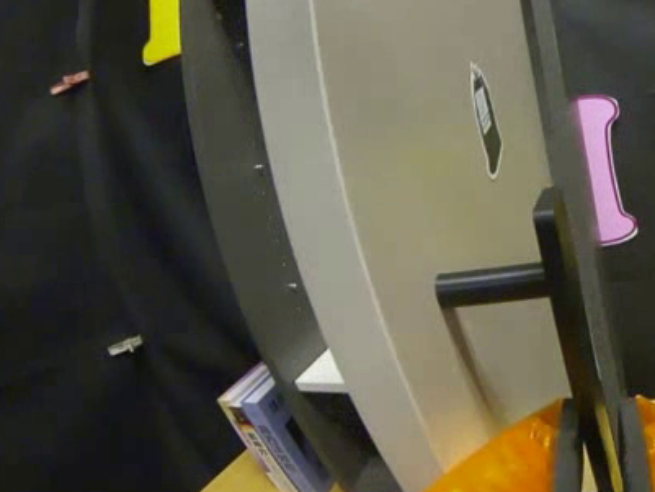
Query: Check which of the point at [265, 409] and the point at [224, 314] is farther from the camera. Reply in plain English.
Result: Of the point at [265, 409] and the point at [224, 314], the one sitting further away is the point at [224, 314].
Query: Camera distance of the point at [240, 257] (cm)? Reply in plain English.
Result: The point at [240, 257] has a depth from the camera of 54.8 centimetres.
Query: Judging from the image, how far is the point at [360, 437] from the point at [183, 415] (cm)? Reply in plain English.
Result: Measured point to point, the point at [360, 437] and the point at [183, 415] are 69.6 centimetres apart.
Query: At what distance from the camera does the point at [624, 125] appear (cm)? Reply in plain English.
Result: The range from the camera to the point at [624, 125] is 85.7 centimetres.
